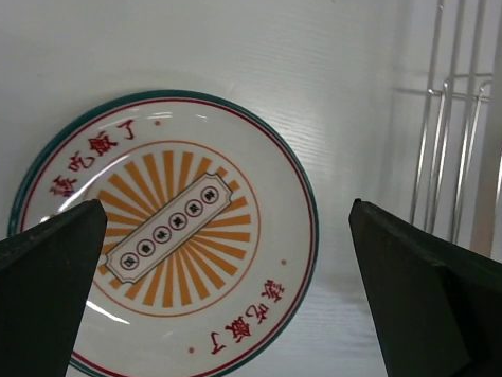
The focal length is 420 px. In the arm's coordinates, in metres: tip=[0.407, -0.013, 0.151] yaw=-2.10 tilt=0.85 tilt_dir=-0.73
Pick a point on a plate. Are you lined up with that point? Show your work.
Plate: at (205, 263)
Where the gripper would land if it went straight down: (189, 176)
Error right in the image ≈ 0.012 m
Error up in the image ≈ -0.062 m
Image right, in the arm's axes = (cos(yaw), sin(yaw)) = (cos(-2.10), sin(-2.10)) = (-0.505, -0.863)
Image up, in the arm's axes = (-sin(yaw), cos(yaw)) = (0.863, -0.505)
Move = error right · image right + error up · image up = 0.012 · (-0.505, -0.863) + (-0.062) · (0.863, -0.505) = (-0.060, 0.021) m
Goal = tip + move = (0.407, -0.013) + (-0.060, 0.021) = (0.347, 0.008) m
Distance to move = √((-0.060)² + 0.021²) = 0.064 m
Lined up (within 0.02 m)? 0.064 ≥ 0.02, so no
